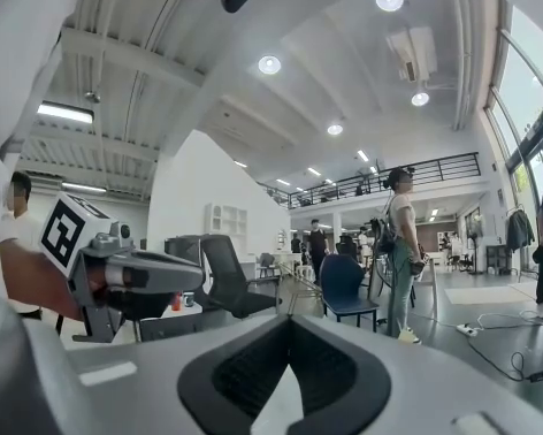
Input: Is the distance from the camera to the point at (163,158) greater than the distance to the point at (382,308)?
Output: Yes
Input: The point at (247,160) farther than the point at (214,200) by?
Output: 4.55 m
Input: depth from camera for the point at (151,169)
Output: 3.29 m
